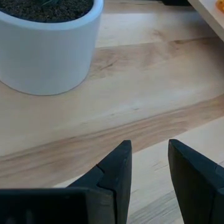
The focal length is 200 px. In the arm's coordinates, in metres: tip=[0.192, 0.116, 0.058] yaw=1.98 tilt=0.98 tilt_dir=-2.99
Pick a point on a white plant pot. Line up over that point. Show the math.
White plant pot: pixel (37, 43)
Going straight down, the gripper lands at: (114, 180)
Offset right in the picture: about -0.073 m
Offset up in the picture: about 0.065 m
Picture right, in the arm's axes = (cos(yaw), sin(yaw)) = (cos(1.98), sin(1.98)) = (-0.398, 0.917)
Picture up, in the arm's axes = (-sin(yaw), cos(yaw)) = (-0.917, -0.398)
Move = offset right * picture right + offset up * picture up = -0.073 * (-0.398, 0.917) + 0.065 * (-0.917, -0.398) = (-0.031, -0.093) m
Goal = tip + move = (0.192, 0.116) + (-0.031, -0.093) = (0.161, 0.023) m
Distance to move = sqrt((-0.031)^2 + (-0.093)^2) = 0.098 m
Lined up before the move (within 0.02 m)? 0.098 >= 0.02, so no
